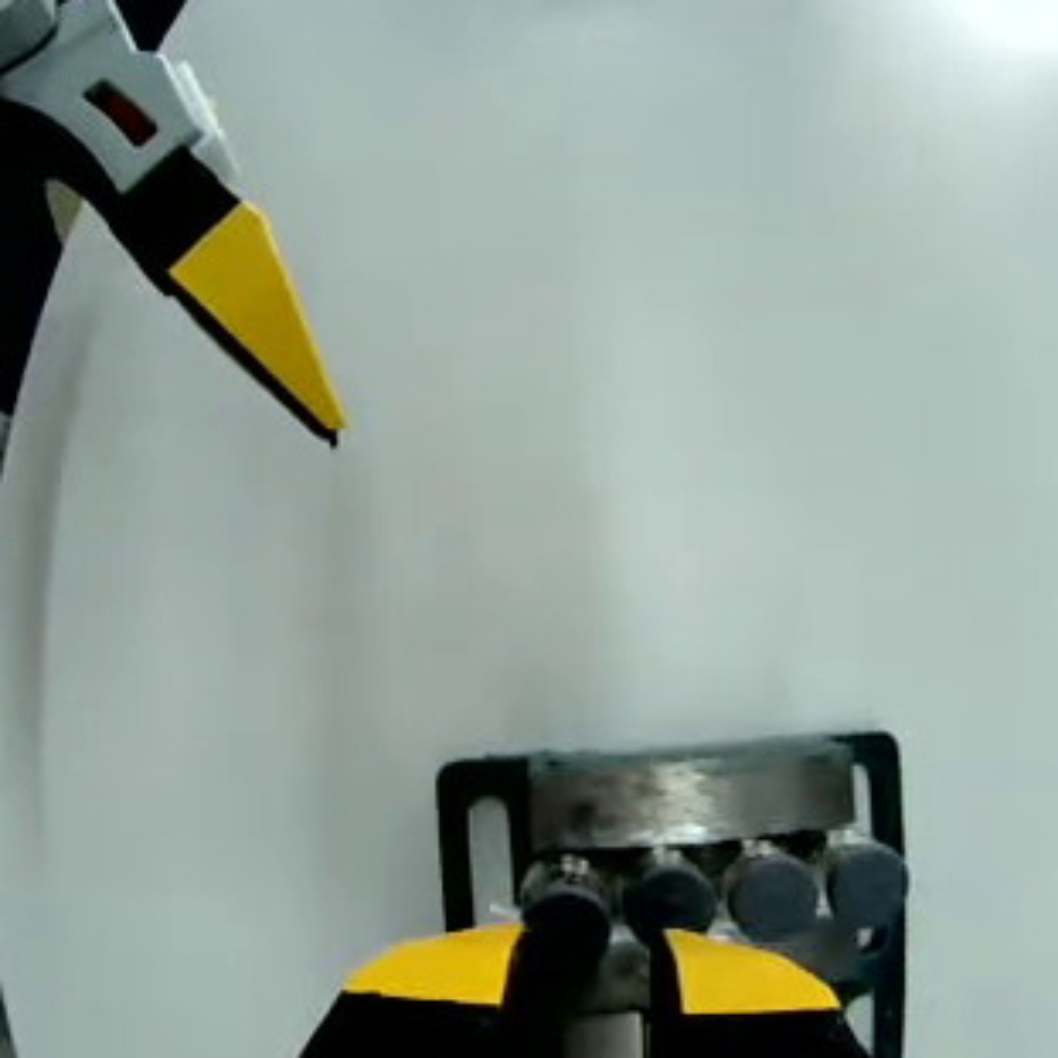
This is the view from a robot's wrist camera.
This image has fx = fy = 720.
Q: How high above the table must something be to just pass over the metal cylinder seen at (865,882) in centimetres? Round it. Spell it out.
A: seven centimetres
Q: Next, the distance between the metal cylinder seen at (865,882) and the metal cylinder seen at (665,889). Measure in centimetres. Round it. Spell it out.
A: four centimetres
